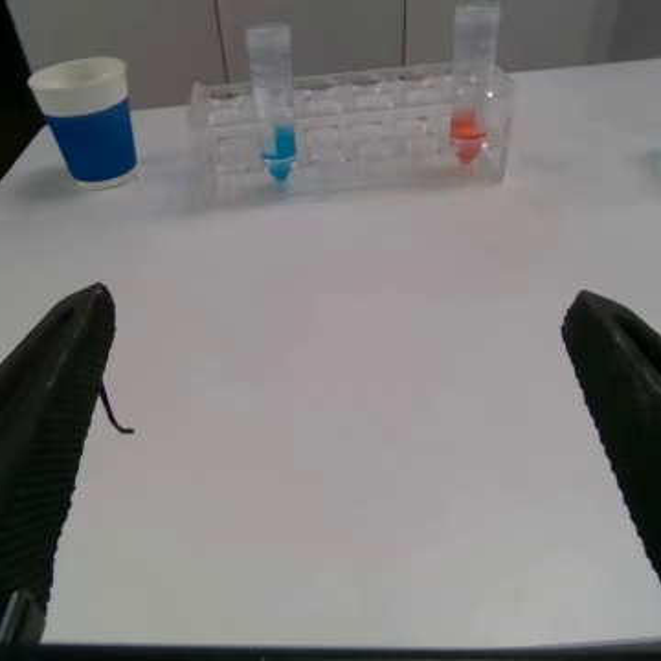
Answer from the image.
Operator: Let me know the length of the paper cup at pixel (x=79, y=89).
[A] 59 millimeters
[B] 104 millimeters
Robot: B
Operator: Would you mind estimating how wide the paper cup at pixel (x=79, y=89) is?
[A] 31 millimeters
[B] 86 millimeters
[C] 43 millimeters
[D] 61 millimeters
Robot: D
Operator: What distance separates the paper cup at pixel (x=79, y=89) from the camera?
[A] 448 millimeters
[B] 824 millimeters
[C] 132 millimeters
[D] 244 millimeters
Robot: A
